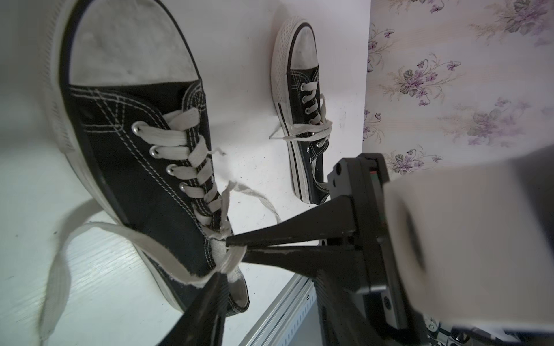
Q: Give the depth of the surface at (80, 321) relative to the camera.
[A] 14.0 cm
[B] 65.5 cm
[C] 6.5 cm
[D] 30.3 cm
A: [A] 14.0 cm
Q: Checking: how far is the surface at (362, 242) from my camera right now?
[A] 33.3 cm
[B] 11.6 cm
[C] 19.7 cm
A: [B] 11.6 cm
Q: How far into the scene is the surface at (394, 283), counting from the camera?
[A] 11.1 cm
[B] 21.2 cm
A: [A] 11.1 cm
